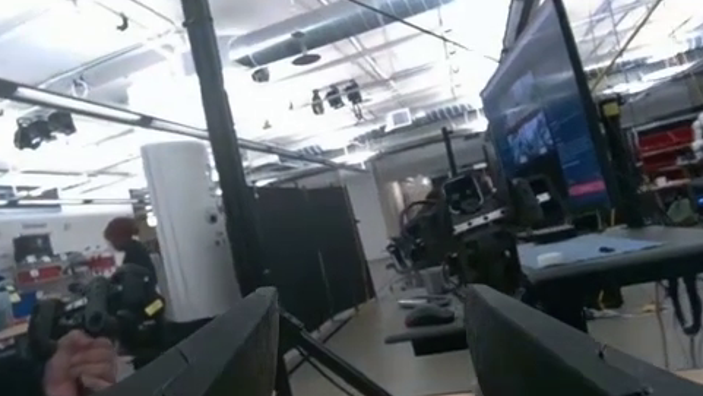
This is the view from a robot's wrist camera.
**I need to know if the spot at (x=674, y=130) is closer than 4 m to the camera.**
no

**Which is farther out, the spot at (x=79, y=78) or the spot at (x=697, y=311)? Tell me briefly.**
That's the spot at (x=79, y=78).

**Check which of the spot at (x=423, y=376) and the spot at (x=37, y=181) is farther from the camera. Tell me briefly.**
The spot at (x=37, y=181), it's more distant.

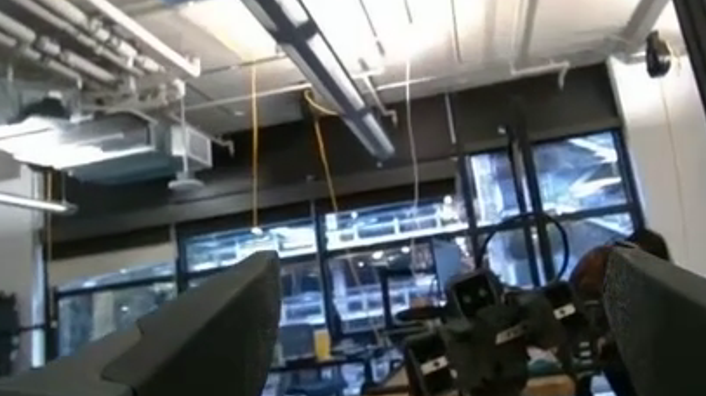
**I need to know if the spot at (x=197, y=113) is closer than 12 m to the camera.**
yes

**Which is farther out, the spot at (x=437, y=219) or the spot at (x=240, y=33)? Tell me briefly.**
That's the spot at (x=437, y=219).

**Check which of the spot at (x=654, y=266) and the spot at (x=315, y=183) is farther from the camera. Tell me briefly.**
The spot at (x=315, y=183), it's more distant.

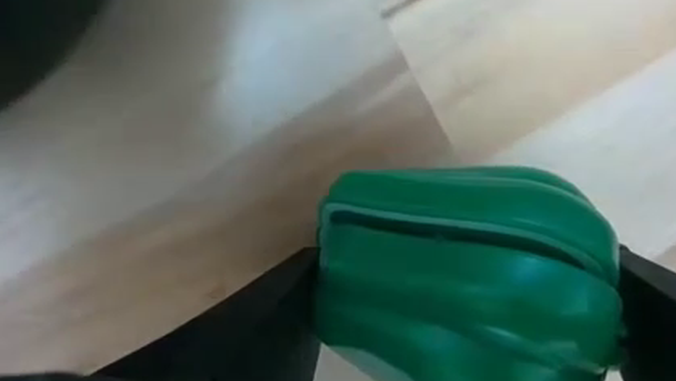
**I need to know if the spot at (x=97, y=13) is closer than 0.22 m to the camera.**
yes

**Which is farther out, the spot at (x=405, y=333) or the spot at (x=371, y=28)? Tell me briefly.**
That's the spot at (x=371, y=28).

